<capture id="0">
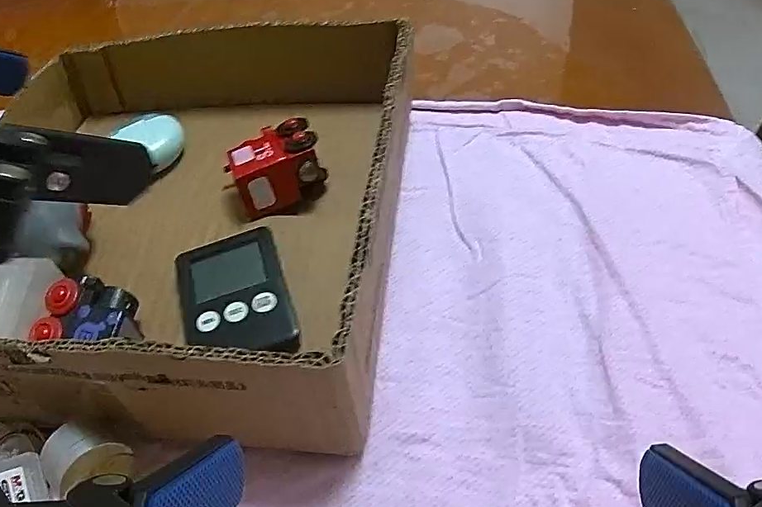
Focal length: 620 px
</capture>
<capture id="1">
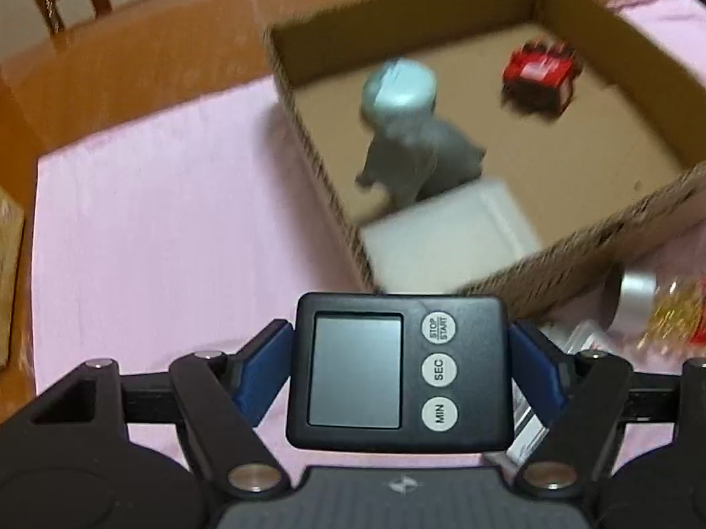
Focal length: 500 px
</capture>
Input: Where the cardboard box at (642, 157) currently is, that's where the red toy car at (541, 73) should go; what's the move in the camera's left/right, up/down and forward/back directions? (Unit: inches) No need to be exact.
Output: Right: 3 inches, then down: 2 inches, then back: 0 inches.
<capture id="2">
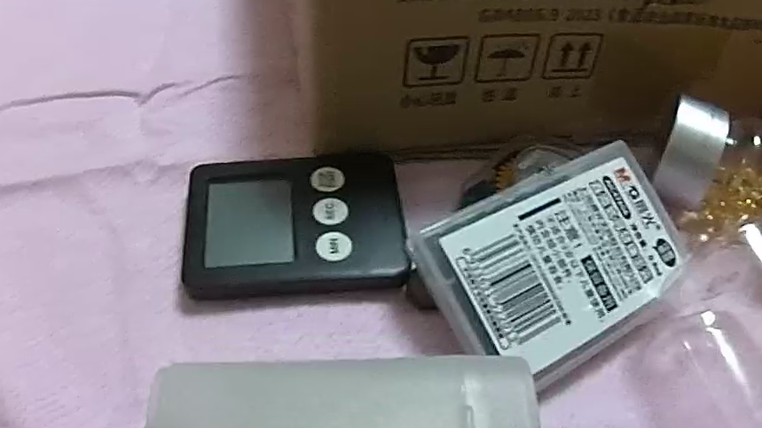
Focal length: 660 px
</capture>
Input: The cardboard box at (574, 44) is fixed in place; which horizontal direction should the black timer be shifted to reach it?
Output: Right.
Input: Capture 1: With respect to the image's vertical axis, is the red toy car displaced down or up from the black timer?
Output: Up.
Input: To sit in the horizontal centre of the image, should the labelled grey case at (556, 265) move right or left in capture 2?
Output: Left.
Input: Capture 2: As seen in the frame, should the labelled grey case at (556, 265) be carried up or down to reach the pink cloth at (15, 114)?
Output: Up.
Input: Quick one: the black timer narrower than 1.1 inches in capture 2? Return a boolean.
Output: False
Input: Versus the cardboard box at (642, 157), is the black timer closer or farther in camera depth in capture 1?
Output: Closer.
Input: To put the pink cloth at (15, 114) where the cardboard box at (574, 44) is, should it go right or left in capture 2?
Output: Right.
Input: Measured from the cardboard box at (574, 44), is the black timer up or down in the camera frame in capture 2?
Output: Down.
